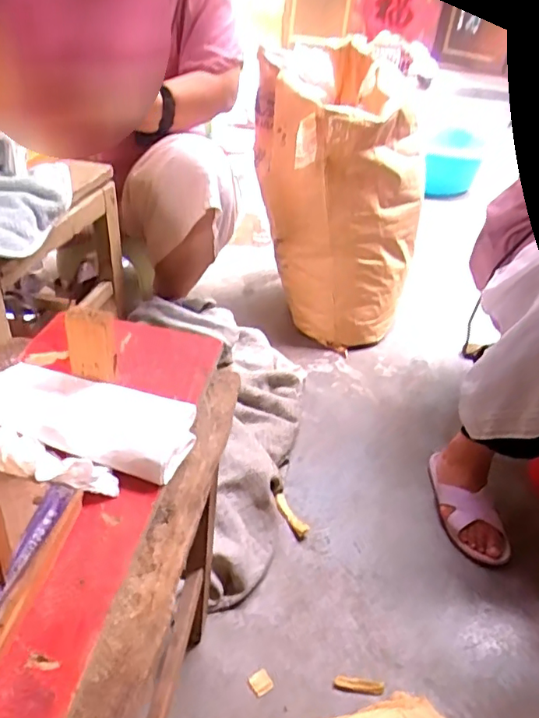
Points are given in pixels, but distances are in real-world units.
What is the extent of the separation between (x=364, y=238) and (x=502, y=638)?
0.786m

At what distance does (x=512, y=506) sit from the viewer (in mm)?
951

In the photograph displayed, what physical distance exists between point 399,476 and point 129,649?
2.498 ft

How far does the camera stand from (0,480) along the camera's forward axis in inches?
14.21

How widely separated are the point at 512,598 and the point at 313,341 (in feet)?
2.246

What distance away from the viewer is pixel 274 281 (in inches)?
59.11

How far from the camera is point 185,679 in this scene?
0.702 m

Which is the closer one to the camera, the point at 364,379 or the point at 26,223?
the point at 26,223

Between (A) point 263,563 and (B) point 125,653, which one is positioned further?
(A) point 263,563

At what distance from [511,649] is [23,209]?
2.888 ft

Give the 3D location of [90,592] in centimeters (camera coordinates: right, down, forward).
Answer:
(-10.5, 13.7, 32.3)

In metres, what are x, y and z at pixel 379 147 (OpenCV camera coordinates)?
(0.222, -0.427, 1.111)

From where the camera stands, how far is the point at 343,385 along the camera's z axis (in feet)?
3.927

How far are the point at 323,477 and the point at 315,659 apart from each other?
1.039 ft

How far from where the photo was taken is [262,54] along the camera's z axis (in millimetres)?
1156

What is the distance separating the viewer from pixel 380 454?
1.047m

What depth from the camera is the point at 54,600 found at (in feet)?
1.040

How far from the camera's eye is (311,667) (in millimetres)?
721

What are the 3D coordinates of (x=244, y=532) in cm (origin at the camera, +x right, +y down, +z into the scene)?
(-3.7, 25.8, 82.1)

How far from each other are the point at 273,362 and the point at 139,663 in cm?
88.7

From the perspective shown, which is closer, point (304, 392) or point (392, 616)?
point (392, 616)

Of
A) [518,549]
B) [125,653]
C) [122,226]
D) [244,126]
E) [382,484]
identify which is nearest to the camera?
[125,653]

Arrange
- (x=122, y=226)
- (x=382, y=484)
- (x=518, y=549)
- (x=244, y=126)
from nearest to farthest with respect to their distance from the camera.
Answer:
(x=518, y=549) < (x=382, y=484) < (x=122, y=226) < (x=244, y=126)
